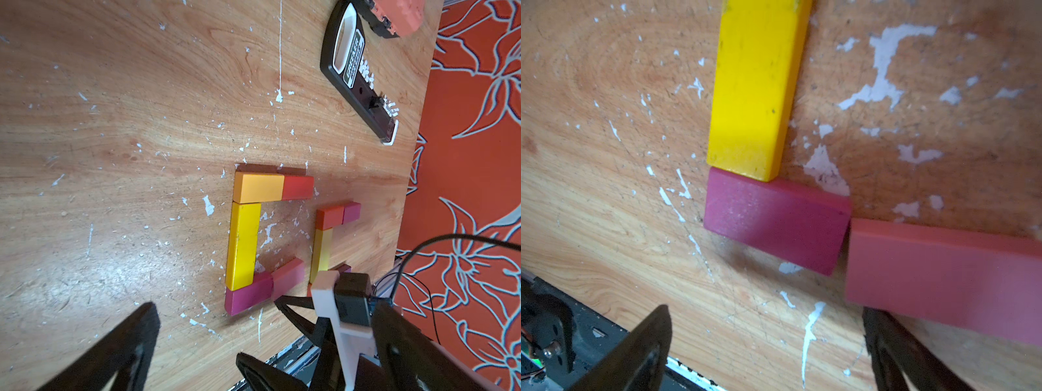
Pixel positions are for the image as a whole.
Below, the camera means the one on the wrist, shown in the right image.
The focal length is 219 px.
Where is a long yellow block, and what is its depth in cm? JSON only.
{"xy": [756, 84], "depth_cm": 8.1}
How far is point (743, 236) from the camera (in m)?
0.096
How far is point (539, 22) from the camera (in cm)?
13.0
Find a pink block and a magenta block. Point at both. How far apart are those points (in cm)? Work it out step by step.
Pink block: pixel (953, 281), depth ≈ 7.4 cm
Magenta block: pixel (776, 223), depth ≈ 8.9 cm
Offset across the image ≈ 6.2 cm
Depth offset = 8.9 - 7.4 = 1.5 cm
Straight-line distance = √(offset across the image² + depth offset²) = √(6.2² + 1.5²) = 6.4 cm
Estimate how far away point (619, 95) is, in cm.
12.2
